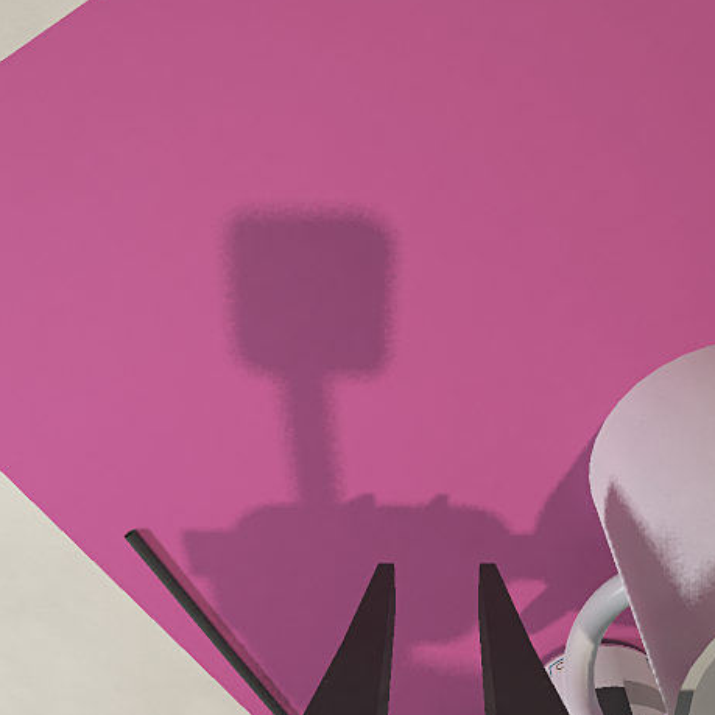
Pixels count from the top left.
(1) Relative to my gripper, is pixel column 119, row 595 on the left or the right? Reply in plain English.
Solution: Left.
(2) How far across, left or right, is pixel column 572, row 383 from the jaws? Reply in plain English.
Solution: My estimate is 4.2 cm to the right.
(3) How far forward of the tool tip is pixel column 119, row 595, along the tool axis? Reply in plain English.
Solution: 5.7 cm more.
